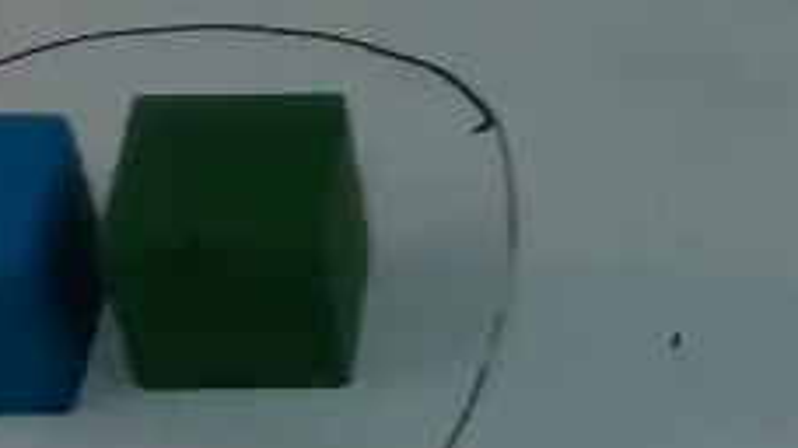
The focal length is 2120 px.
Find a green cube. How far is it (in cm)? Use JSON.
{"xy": [236, 208], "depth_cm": 46.6}
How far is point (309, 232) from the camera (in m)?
0.46
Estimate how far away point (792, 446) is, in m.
0.48
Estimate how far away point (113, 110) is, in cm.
57.0
